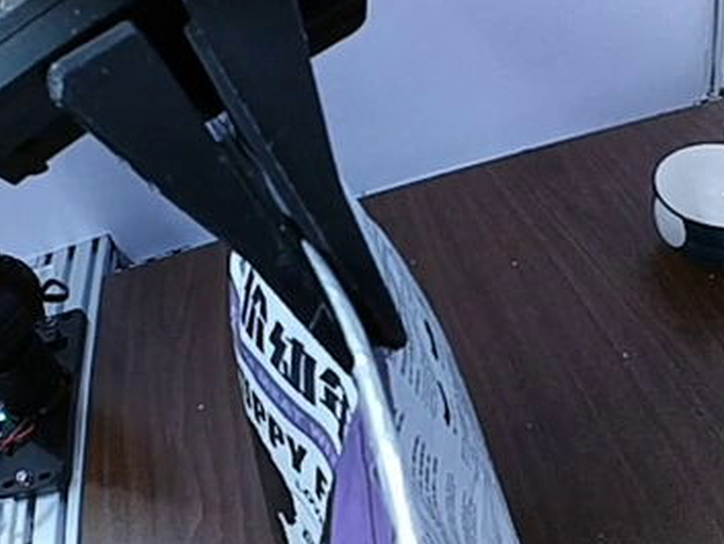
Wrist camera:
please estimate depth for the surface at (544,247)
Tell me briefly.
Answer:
The surface at (544,247) sits about 570 millimeters away.
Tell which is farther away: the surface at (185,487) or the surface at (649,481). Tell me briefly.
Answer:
The surface at (185,487), I'd say.
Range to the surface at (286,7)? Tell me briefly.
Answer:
Roughly 119 millimeters.
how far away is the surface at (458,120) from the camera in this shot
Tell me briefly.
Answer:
709 millimeters from the camera.
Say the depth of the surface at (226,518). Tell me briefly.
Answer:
The camera is 441 millimeters from the surface at (226,518).
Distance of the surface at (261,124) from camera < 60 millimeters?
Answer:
No.
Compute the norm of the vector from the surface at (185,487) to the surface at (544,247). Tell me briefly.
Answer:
My estimate is 342 millimeters.
